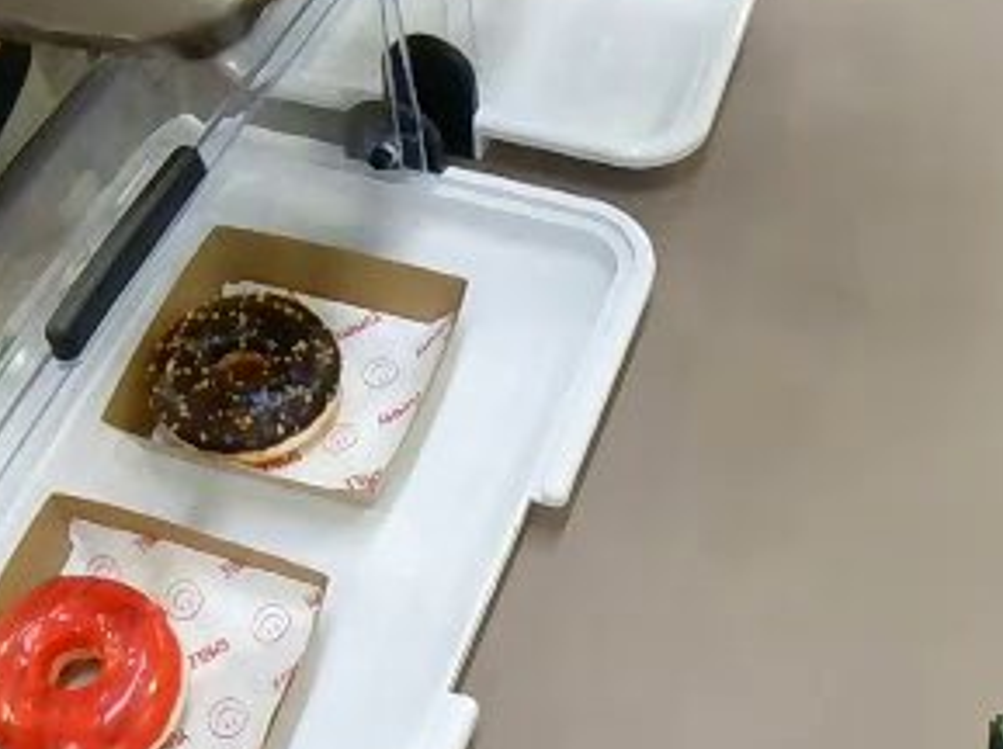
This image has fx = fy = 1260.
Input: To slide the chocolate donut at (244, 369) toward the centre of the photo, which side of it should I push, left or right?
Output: left
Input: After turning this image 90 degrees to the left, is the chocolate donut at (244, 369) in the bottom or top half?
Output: bottom
